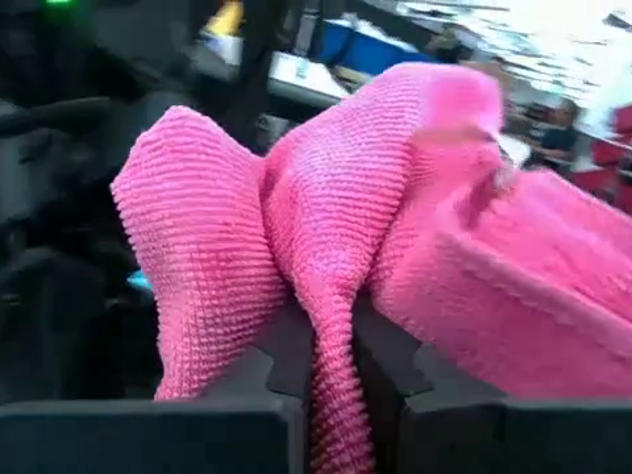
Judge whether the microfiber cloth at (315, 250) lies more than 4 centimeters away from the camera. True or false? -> True.
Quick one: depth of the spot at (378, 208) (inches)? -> 3.6 inches.
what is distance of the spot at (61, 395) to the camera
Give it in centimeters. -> 12.0 centimeters.
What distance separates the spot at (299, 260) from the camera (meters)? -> 0.087 meters.
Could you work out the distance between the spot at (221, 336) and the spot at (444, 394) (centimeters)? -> 4.6 centimeters.
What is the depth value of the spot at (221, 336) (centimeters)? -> 8.7 centimeters.
